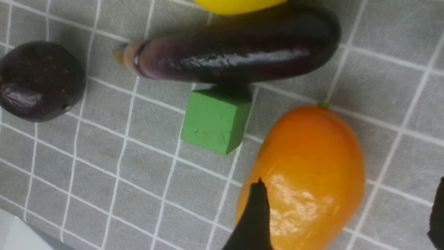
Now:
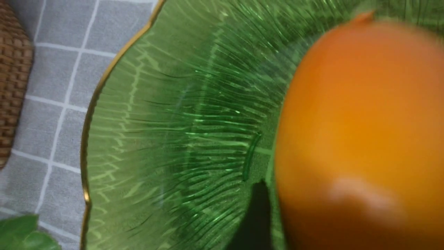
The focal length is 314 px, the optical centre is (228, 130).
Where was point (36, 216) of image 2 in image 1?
out of view
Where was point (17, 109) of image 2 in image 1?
out of view
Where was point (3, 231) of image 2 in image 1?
out of view
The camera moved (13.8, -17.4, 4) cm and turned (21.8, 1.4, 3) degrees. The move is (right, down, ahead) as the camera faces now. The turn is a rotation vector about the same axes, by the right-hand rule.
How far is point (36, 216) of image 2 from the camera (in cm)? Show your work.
In image 1: out of view, so can't triangulate
Depth: about 21.2 cm
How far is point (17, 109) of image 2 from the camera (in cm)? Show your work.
In image 1: out of view, so can't triangulate
Depth: about 23.2 cm
